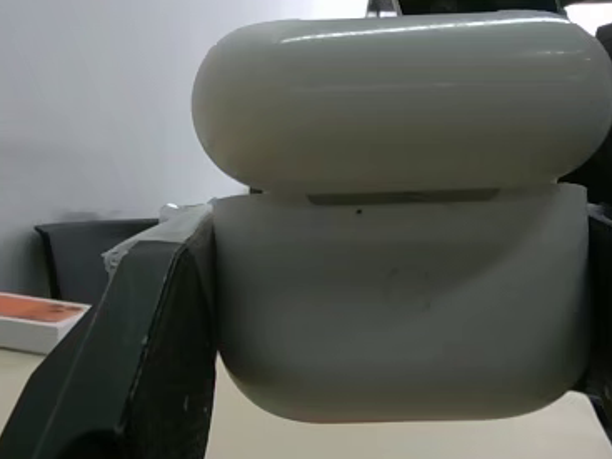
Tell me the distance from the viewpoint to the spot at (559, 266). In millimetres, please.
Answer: 84
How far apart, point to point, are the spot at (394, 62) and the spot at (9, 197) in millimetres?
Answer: 1136
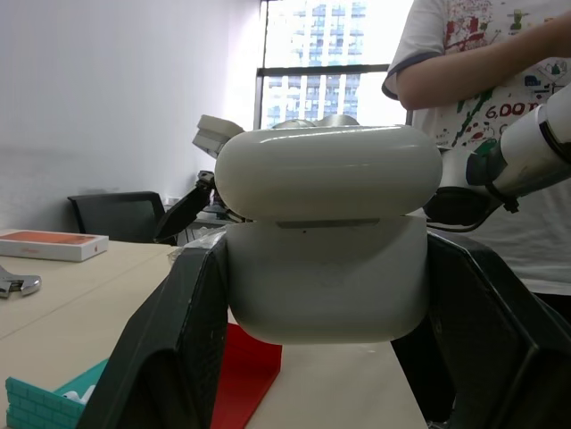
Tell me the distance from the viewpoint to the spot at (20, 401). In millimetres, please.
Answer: 234
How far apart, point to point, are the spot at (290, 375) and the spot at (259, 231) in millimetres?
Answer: 296
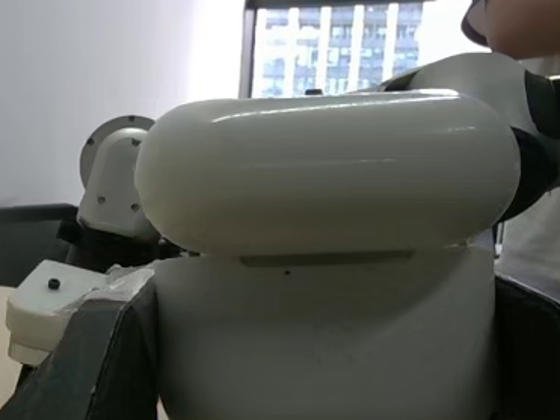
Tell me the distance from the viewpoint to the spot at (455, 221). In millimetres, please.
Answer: 79
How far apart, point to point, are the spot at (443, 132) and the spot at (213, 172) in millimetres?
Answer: 29
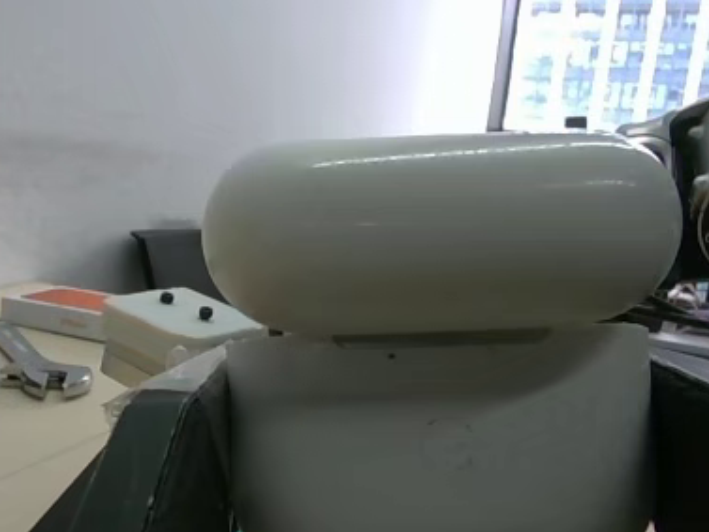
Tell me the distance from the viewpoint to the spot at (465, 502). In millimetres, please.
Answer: 83
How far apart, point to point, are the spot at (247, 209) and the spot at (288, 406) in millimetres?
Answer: 26
